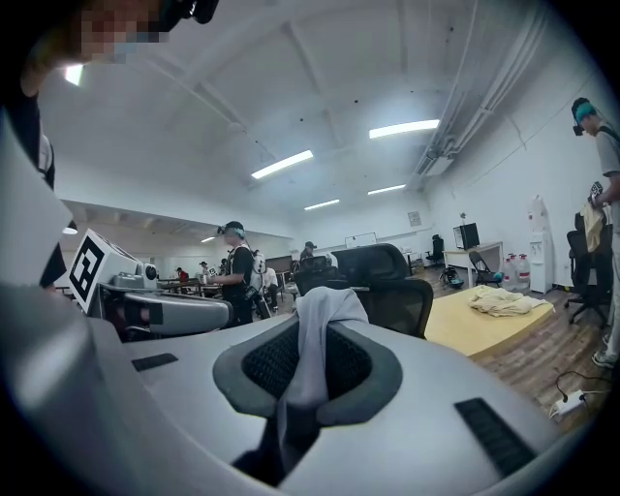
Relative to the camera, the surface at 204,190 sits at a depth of 3.13m.
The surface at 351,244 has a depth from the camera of 5.49m.
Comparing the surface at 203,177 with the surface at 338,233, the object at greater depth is the surface at 338,233.
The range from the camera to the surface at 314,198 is 5.66m.
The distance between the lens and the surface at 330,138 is 2.89m.
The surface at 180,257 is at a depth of 4.04m.
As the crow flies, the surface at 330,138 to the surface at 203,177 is 3.29m.
